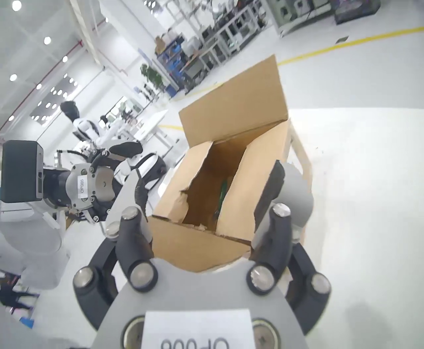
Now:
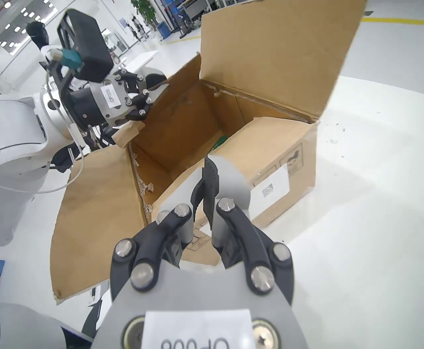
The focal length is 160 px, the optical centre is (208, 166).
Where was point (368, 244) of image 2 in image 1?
[357, 242]
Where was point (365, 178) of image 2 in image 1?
[345, 188]
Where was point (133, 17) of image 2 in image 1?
[145, 84]
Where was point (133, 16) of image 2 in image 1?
[144, 83]
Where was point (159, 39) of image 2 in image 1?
[168, 98]
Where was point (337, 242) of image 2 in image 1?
[331, 245]
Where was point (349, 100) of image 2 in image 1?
[323, 127]
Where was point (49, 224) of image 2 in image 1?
hidden
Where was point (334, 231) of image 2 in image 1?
[327, 236]
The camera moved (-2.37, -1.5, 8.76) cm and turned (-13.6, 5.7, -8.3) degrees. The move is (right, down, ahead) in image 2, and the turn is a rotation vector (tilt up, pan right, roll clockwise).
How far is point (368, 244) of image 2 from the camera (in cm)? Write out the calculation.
Same point in image 1: (357, 242)
Lens distortion: too large to triangulate
Depth by eye: about 20.2 cm
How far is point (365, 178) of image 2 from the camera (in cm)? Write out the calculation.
Same point in image 1: (345, 188)
Lens distortion: too large to triangulate
Depth by eye: about 24.6 cm
